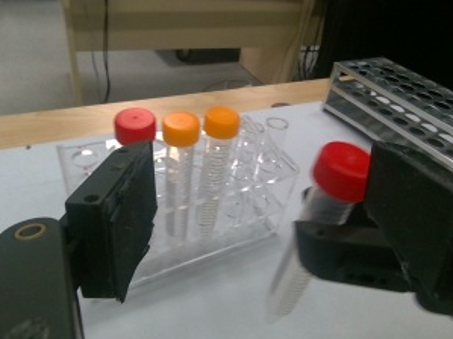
Prompt: Does the red cap at (x=341, y=165) fit in 3.7 centimetres of space side to side?
Response: Yep.

